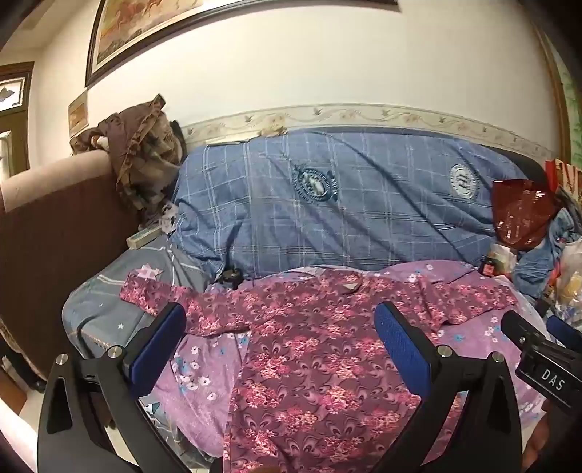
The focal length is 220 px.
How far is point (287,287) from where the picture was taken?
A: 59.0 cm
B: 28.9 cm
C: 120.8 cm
A
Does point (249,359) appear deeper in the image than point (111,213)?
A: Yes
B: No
B
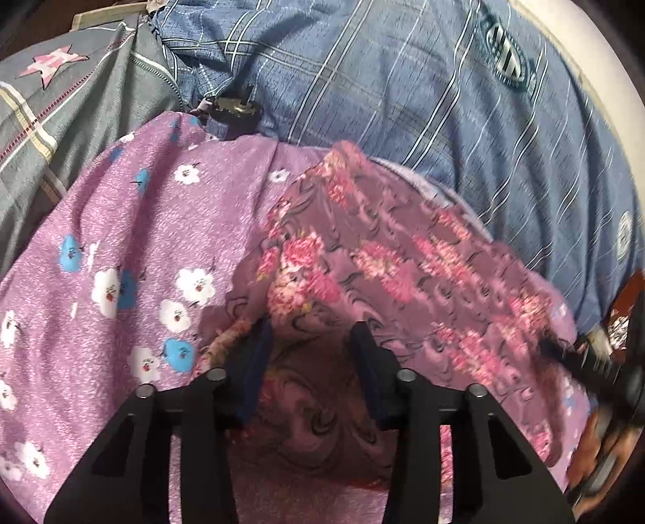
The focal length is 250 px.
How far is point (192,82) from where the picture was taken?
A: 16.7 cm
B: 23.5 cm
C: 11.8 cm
B
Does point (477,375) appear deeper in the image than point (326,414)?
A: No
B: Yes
B
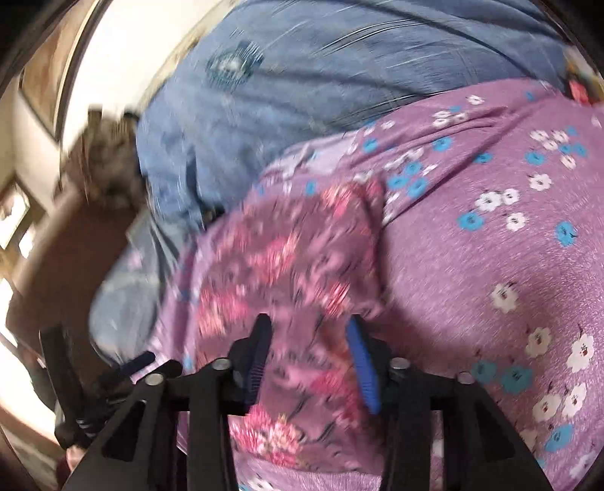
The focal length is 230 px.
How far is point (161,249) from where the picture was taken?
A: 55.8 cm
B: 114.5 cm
A
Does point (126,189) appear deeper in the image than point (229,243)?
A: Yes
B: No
A
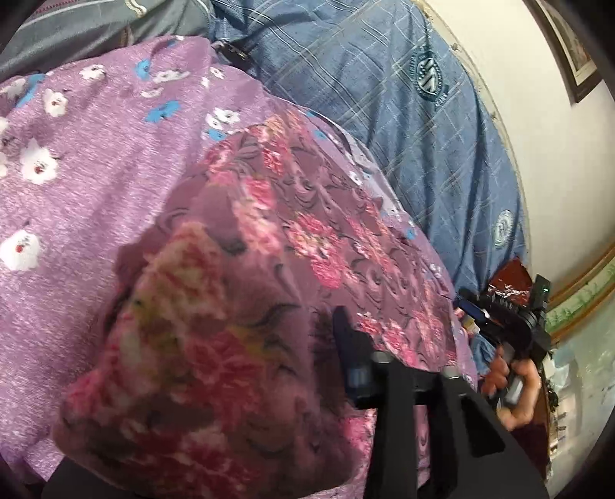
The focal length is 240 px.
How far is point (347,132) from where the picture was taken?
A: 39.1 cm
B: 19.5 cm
A
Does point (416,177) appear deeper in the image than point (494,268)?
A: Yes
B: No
B
